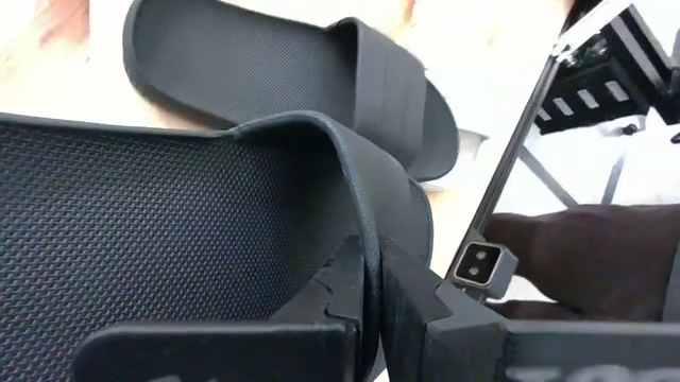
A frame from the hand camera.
The camera depth at the point at <418, 273> is 0.08 m.
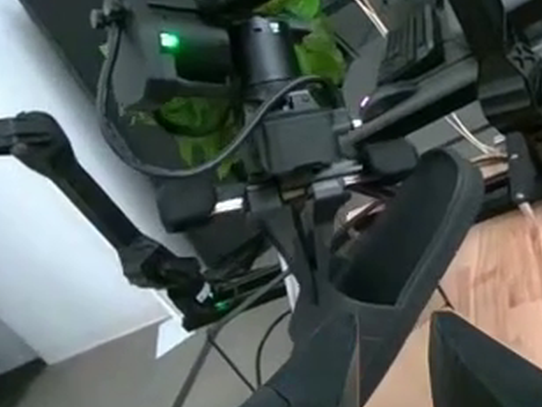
The camera depth at the point at <530, 210> is 0.68 m.
